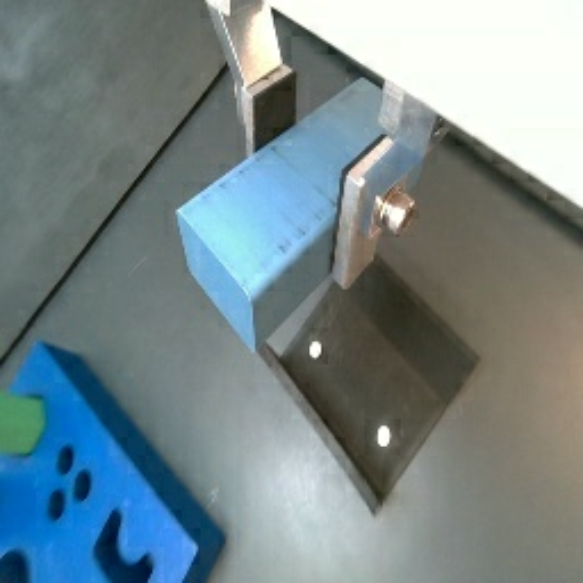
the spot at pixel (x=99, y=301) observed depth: 40cm
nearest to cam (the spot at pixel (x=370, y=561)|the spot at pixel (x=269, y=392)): The spot at pixel (x=370, y=561)
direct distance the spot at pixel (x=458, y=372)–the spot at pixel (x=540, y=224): 13cm
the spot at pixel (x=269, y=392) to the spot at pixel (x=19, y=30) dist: 37cm
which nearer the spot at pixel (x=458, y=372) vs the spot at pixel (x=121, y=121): The spot at pixel (x=458, y=372)
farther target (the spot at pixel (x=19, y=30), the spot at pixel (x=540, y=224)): The spot at pixel (x=19, y=30)
